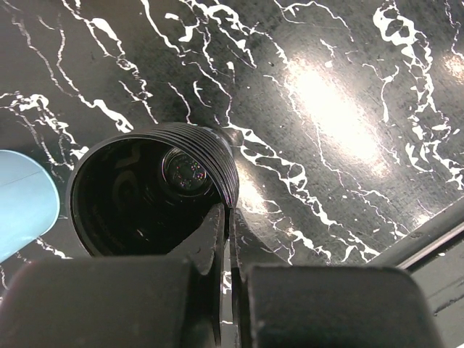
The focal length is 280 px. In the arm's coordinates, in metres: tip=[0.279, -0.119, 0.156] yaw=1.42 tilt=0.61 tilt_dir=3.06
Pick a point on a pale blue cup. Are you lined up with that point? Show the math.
Pale blue cup: at (30, 199)
Spot straight below the gripper: (229, 213)
Error right in the picture ≈ -0.203 m
Error up in the picture ≈ -0.039 m (measured in the arm's xy plane; from this camera angle, the point appears above the landing spot)
Picture right, in the arm's axes = (cos(yaw), sin(yaw)) = (cos(1.42), sin(1.42)) = (0.150, 0.989)
Picture up, in the arm's axes = (-sin(yaw), cos(yaw)) = (-0.989, 0.150)
Move = error right · picture right + error up · picture up = -0.203 · (0.150, 0.989) + (-0.039) · (-0.989, 0.150) = (0.008, -0.207) m
Goal = tip + move = (0.279, -0.119) + (0.008, -0.207) = (0.287, -0.326) m
Distance to move = √(0.008² + (-0.207)²) = 0.207 m
Lined up (within 0.02 m)? 0.207 ≥ 0.02, so no
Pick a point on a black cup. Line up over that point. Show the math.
Black cup: at (143, 188)
Spot straight below the gripper: (229, 213)
Error right in the picture ≈ -0.066 m
Error up in the picture ≈ -0.006 m (measured in the arm's xy plane; from this camera angle, the point appears above the landing spot)
Picture right, in the arm's axes = (cos(yaw), sin(yaw)) = (cos(1.42), sin(1.42)) = (0.150, 0.989)
Picture up, in the arm's axes = (-sin(yaw), cos(yaw)) = (-0.989, 0.150)
Move = error right · picture right + error up · picture up = -0.066 · (0.150, 0.989) + (-0.006) · (-0.989, 0.150) = (-0.004, -0.066) m
Goal = tip + move = (0.279, -0.119) + (-0.004, -0.066) = (0.275, -0.185) m
Distance to move = √((-0.004)² + (-0.066)²) = 0.066 m
Already lined up (within 0.02 m)? 0.066 ≥ 0.02, so no
